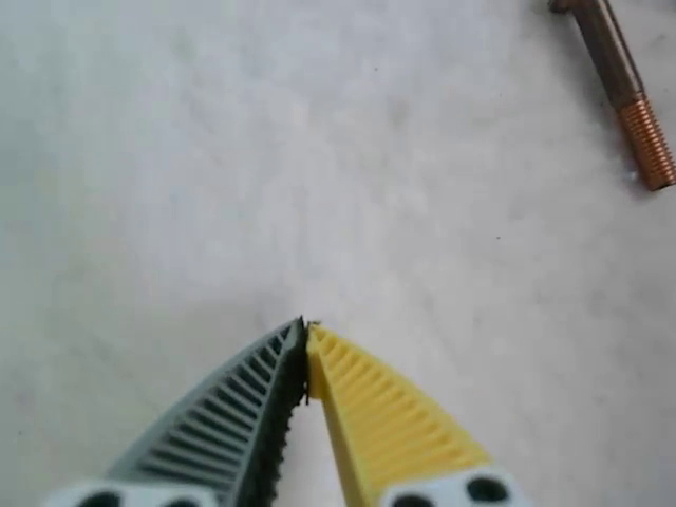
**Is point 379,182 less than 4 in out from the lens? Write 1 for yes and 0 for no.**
0

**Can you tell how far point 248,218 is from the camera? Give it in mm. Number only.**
150

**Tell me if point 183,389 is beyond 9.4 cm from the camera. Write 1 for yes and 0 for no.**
1

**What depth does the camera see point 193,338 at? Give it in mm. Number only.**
143

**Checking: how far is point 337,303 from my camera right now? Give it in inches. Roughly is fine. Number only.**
6

